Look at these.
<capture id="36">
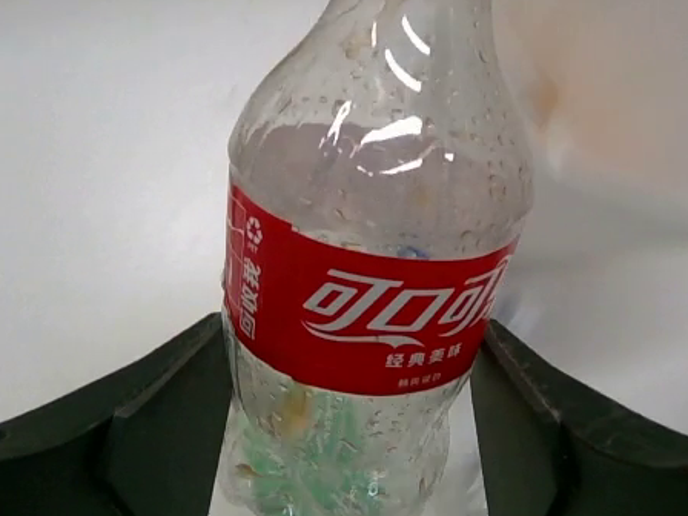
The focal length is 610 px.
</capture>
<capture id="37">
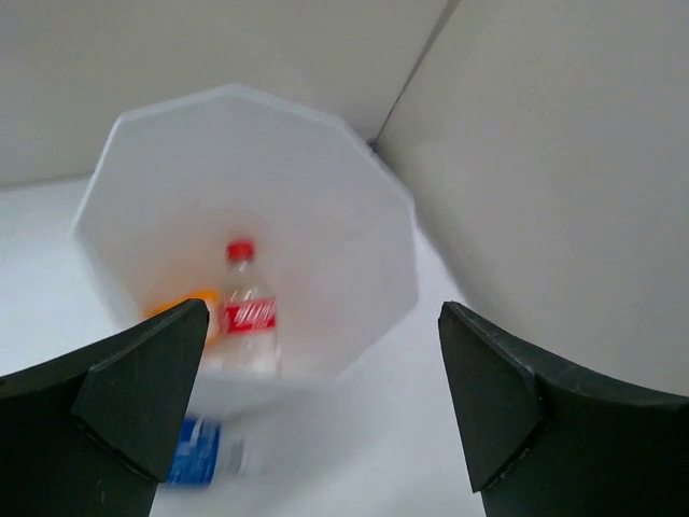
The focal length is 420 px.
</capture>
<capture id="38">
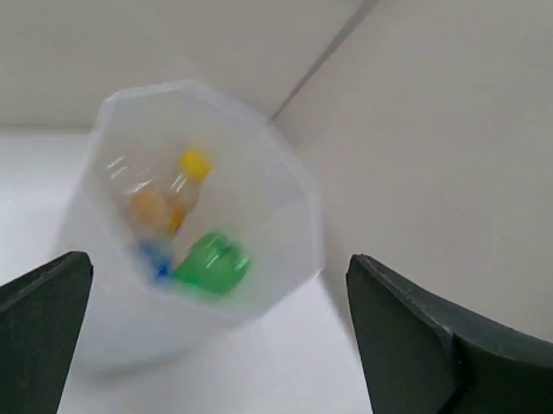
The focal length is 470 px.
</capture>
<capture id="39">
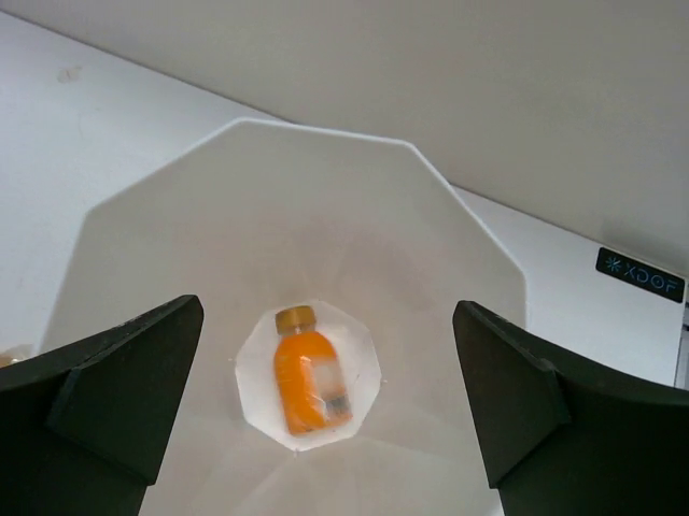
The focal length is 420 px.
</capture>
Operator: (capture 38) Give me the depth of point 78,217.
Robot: Approx. 374 mm
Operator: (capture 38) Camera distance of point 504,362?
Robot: Approx. 67 mm
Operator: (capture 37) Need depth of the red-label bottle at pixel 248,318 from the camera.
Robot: Approx. 484 mm
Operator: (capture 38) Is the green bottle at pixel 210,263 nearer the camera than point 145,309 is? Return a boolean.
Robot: False
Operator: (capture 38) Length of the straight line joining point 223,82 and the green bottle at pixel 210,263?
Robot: Approx. 389 mm
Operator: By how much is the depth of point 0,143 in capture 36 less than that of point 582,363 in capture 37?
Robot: 116 mm
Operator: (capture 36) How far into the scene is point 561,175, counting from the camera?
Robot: Approx. 524 mm
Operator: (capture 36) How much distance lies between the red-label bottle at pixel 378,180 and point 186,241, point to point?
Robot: Approx. 405 mm
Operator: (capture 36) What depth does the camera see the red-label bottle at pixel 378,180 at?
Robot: Approx. 97 mm
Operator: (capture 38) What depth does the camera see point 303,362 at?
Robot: Approx. 711 mm
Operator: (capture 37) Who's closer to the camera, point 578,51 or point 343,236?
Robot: Point 343,236
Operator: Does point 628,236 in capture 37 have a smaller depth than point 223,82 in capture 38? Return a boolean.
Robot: True
